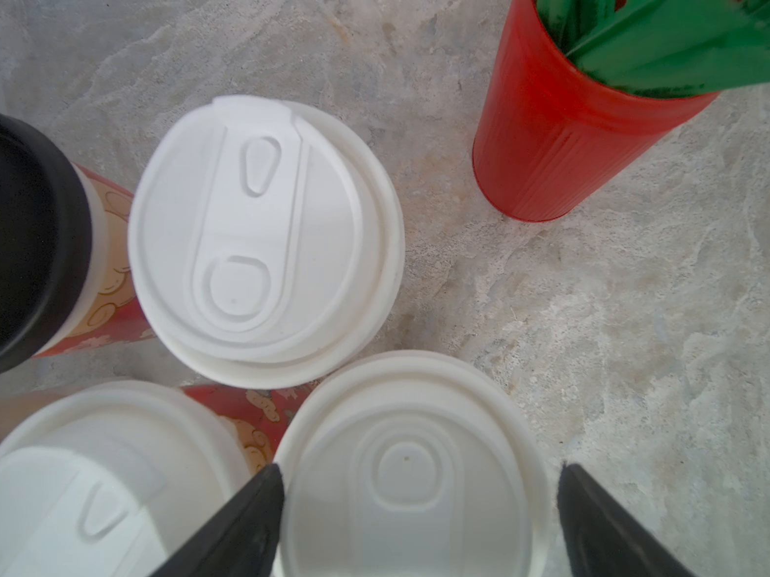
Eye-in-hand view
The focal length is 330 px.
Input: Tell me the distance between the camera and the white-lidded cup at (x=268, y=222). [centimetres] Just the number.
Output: 10.0
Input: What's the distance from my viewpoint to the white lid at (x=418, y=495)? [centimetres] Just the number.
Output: 8.7
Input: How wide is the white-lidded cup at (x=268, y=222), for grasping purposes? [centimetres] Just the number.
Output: 8.4
